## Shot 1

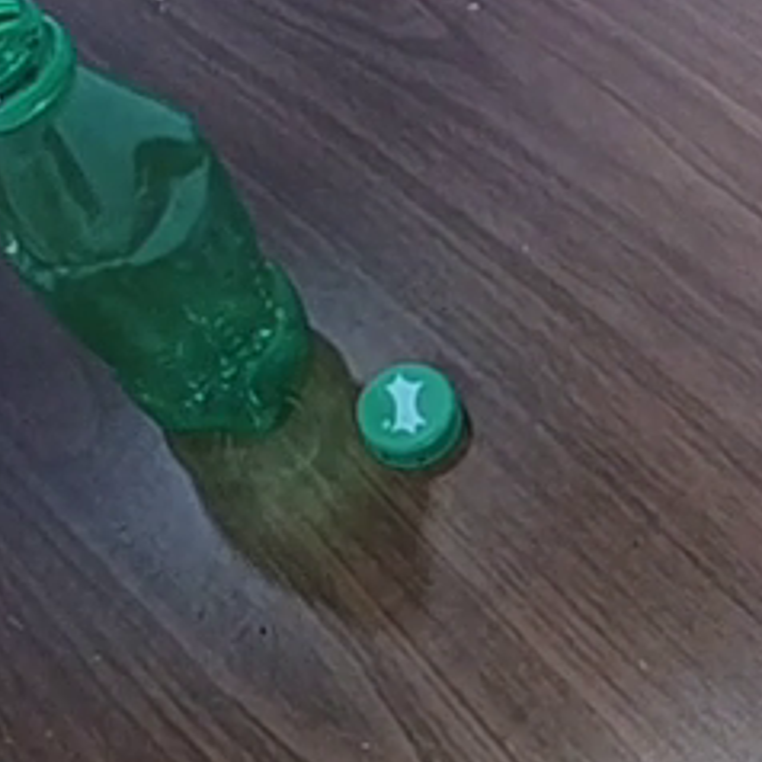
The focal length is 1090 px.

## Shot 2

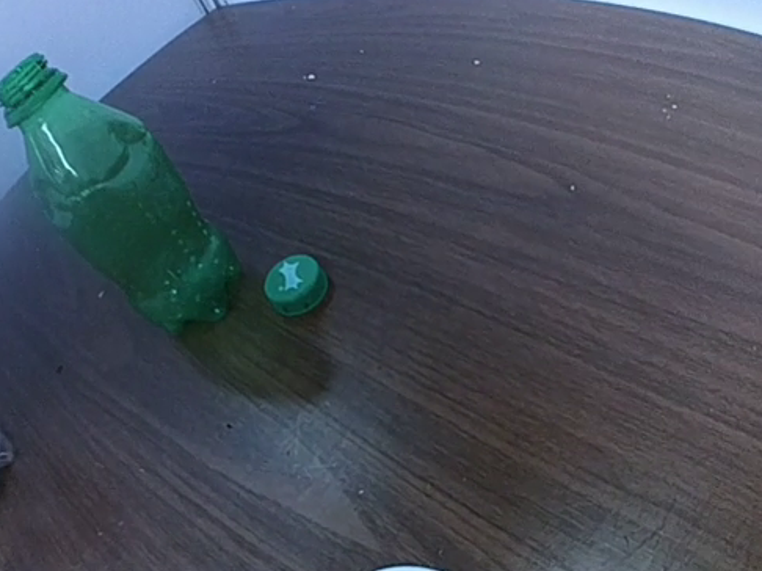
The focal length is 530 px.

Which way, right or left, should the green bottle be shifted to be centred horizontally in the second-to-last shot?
right
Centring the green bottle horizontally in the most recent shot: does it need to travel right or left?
right
